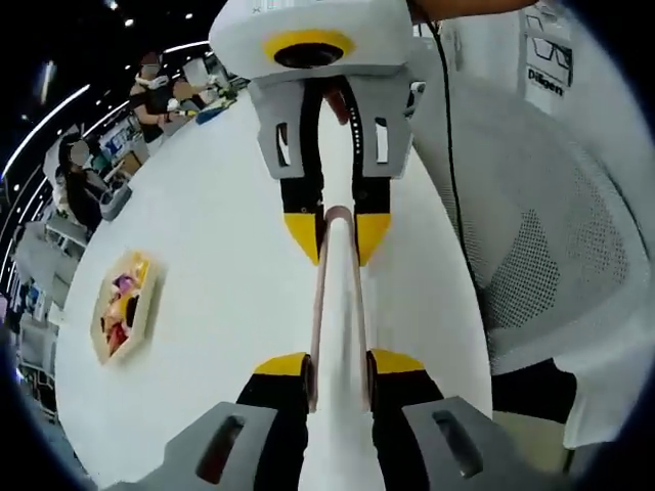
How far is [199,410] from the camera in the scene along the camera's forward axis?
0.183 metres

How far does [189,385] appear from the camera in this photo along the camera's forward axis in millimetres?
211

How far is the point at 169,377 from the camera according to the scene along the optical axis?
0.206 meters

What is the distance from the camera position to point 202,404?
0.192 meters

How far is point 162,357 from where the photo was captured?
229mm

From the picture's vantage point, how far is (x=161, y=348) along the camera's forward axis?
24.2cm
